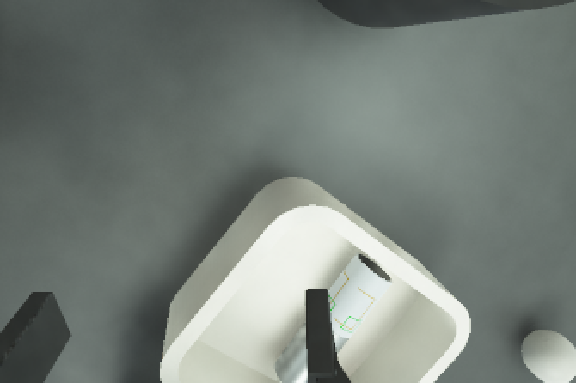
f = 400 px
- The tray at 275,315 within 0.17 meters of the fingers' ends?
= Yes
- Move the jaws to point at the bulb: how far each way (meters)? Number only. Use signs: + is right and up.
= (0.177, -0.093)
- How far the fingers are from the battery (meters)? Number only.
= 0.083
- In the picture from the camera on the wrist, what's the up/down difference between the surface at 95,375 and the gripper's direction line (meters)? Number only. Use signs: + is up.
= -0.077
